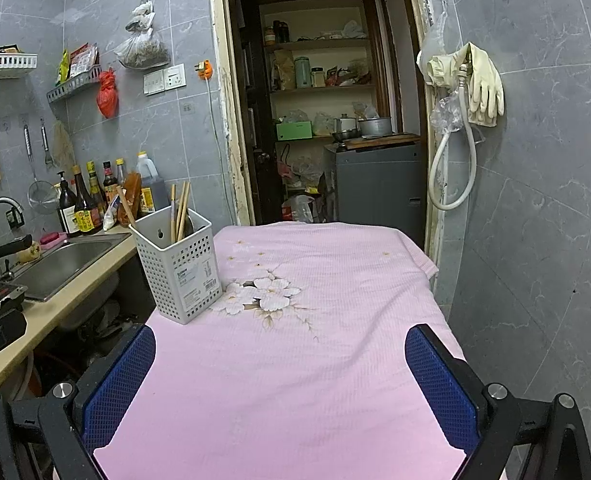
So is the spot at 424,222 further from the camera than 170 centimetres, would you say? (yes/no)

No.

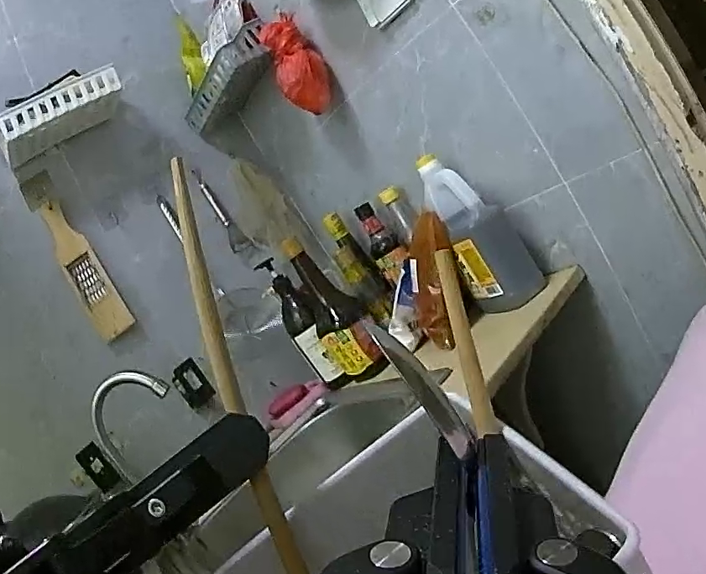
So is the spot at 650,47 further from the camera than 80 centimetres, would you say? (yes/no)

No.

